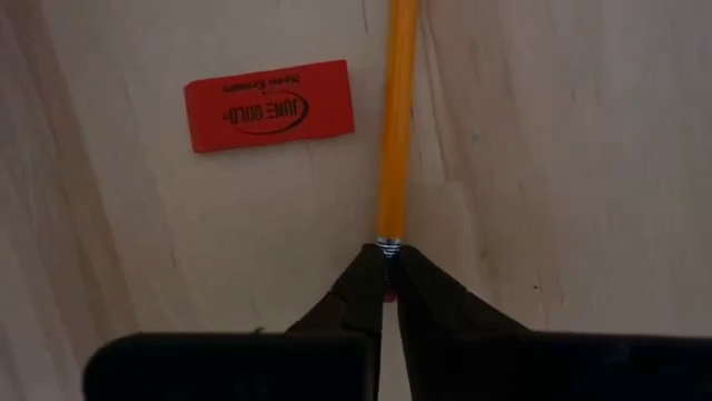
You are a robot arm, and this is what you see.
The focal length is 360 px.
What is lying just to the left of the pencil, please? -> A red block eraser
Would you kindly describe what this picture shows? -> A black gripper is at the end of an orange pencil on a light wooden surface, with a red block eraser lying nearby.
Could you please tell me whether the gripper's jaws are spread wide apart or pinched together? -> Pinched together
